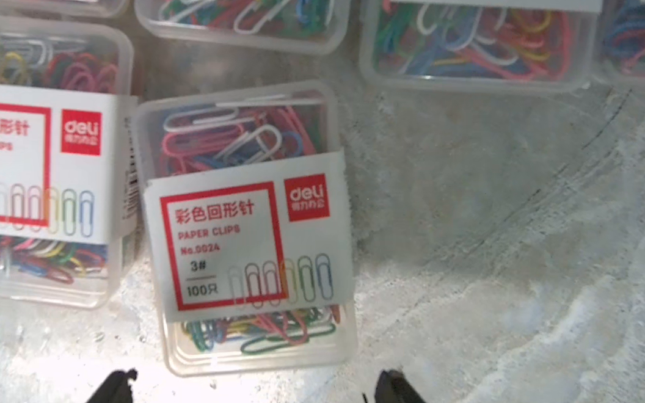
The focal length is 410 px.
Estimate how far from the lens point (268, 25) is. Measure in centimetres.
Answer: 10.0
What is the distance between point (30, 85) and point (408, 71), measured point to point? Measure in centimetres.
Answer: 9.4
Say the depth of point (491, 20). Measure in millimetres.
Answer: 102
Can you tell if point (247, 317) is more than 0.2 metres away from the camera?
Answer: no
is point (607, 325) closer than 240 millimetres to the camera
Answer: yes
